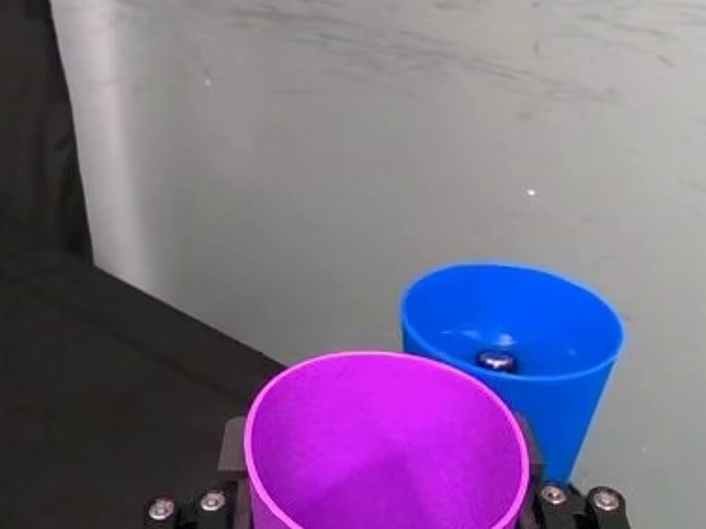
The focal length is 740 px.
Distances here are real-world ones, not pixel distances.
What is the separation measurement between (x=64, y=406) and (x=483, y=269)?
0.299 metres

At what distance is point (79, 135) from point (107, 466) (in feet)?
2.247

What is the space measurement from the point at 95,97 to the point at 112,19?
0.113 meters

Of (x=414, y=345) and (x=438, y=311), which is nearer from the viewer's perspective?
(x=414, y=345)

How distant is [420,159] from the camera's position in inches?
27.99

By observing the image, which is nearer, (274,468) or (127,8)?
(274,468)

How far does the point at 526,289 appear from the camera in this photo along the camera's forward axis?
24.3 centimetres

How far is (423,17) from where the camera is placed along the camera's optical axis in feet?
2.134

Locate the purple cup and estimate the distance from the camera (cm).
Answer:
(382,492), 17.2 cm

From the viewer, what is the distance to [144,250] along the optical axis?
3.394 feet

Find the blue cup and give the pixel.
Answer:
[509,336]

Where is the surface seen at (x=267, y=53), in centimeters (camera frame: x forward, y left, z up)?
(76.9, 9.2, 22.7)

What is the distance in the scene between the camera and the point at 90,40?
923mm

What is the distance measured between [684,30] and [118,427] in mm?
476

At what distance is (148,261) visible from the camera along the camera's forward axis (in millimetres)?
1039

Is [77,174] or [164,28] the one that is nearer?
[164,28]

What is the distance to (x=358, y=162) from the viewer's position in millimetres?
755

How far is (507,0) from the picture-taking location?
0.601 meters

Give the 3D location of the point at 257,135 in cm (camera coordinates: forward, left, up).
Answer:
(82.3, 10.8, 14.8)
